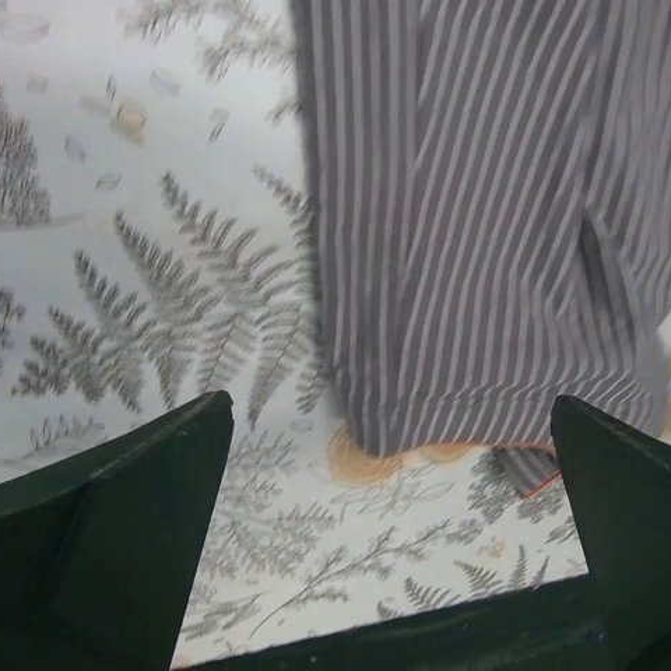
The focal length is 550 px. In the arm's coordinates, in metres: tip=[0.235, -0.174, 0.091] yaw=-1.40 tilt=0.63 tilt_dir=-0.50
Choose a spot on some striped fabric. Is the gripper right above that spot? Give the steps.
Striped fabric: at (508, 150)
Spot straight below the gripper: (313, 318)
Gap right in the picture ~ 0.070 m
Gap up in the picture ~ 0.061 m
Picture right, in the arm's axes = (cos(yaw), sin(yaw)) = (cos(-1.40), sin(-1.40)) = (0.170, -0.985)
Picture up, in the arm's axes = (-sin(yaw), cos(yaw)) = (0.985, 0.170)
Move = gap right * picture right + gap up * picture up = 0.070 * (0.170, -0.985) + 0.061 * (0.985, 0.170) = (0.072, -0.059) m
New position = tip + move = (0.235, -0.174) + (0.072, -0.059) = (0.307, -0.233) m
Distance to move = sqrt(0.072**2 + (-0.059)**2) = 0.093 m
Lined up (within 0.02 m)? 0.093 >= 0.02, so no
